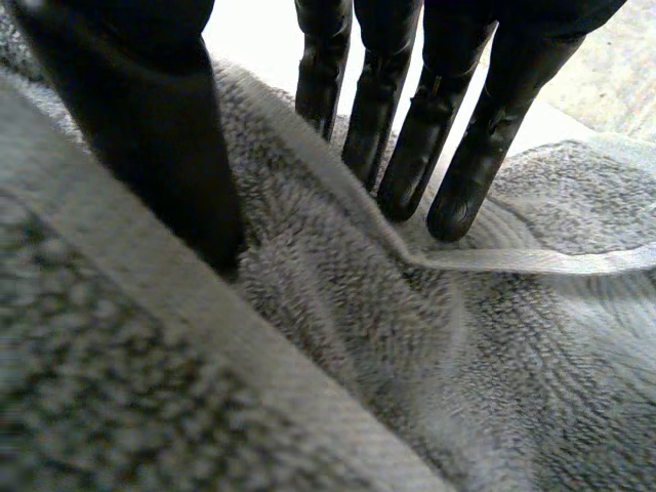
From the viewpoint of this photo, the point at (315, 73) is 5.5 inches away.
From the viewpoint of this photo, the point at (634, 62) is 18.0 inches away.
From the viewpoint of this photo, the point at (328, 48) is 5.3 inches away.
From the viewpoint of this photo, the point at (324, 65) is 5.4 inches away.
From the viewpoint of this photo, the point at (370, 130) is 5.5 inches away.
From the viewpoint of this photo, the point at (330, 54) is 5.4 inches away.
The point at (315, 73) and the point at (634, 62) sit about 19.7 inches from each other.
The segment joining the point at (370, 130) and the point at (608, 40) has a length of 19.8 inches.
